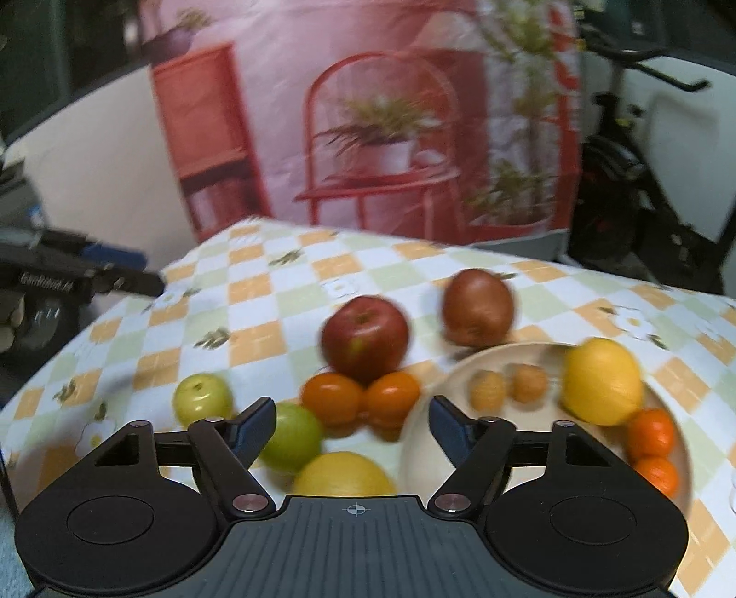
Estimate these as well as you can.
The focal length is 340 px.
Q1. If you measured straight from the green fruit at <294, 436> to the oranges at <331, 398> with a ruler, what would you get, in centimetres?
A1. 4.0 centimetres.

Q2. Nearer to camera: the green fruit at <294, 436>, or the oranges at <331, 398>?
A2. The green fruit.

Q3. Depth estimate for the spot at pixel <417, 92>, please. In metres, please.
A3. 0.714 metres.

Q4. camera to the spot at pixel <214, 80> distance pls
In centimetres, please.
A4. 58.7 centimetres.

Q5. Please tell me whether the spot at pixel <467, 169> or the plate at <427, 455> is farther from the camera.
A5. The spot at pixel <467, 169>.

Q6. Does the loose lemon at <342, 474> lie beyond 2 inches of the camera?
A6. Yes.

